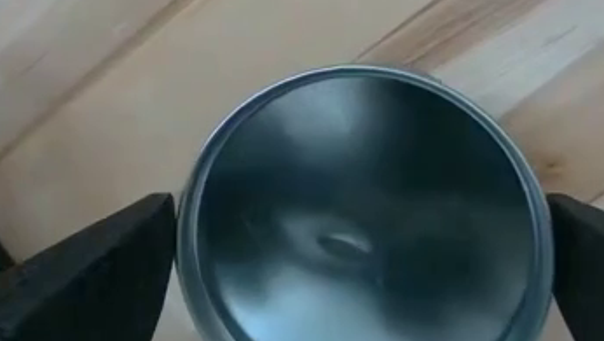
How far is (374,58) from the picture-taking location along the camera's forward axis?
0.191m

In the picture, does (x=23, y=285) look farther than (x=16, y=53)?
No

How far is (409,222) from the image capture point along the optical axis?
0.341ft

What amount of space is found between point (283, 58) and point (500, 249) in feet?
0.381

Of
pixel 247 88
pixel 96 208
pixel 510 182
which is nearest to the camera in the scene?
pixel 510 182

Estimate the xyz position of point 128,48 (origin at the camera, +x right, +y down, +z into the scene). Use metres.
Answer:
(-0.064, -0.045, 0.206)

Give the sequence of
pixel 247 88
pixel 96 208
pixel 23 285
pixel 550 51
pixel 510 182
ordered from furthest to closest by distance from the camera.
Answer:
pixel 96 208, pixel 247 88, pixel 550 51, pixel 510 182, pixel 23 285

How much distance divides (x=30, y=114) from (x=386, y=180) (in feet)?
0.551

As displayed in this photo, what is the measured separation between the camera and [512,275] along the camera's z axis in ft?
0.333

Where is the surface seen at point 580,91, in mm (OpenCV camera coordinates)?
(91, -26, 181)

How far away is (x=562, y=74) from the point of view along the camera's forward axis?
0.181m

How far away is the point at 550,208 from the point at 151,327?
7.3 centimetres

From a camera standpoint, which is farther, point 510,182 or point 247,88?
point 247,88

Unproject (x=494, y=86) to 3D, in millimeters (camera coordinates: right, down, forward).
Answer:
(64, -28, 186)

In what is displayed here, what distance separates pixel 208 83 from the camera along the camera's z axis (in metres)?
0.203

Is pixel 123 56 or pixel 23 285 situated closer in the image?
pixel 23 285

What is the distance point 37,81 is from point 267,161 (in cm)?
14.8

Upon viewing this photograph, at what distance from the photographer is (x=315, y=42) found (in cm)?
19.3

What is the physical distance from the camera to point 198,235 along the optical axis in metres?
0.108

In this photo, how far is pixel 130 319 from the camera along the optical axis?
88mm

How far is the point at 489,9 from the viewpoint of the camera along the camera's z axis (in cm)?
18.1
